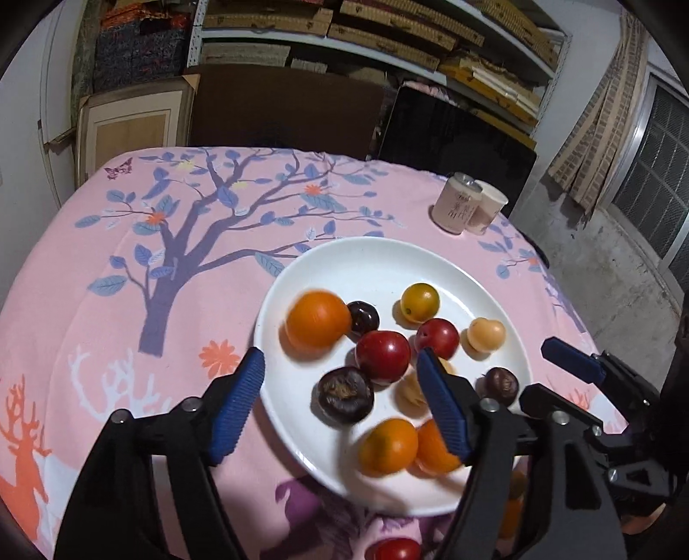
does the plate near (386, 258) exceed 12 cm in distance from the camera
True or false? true
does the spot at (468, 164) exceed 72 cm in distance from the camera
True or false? true
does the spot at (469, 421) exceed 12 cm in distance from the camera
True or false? false
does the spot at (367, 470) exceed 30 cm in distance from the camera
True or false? false
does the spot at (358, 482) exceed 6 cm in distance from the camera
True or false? true
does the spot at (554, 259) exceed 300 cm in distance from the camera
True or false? false
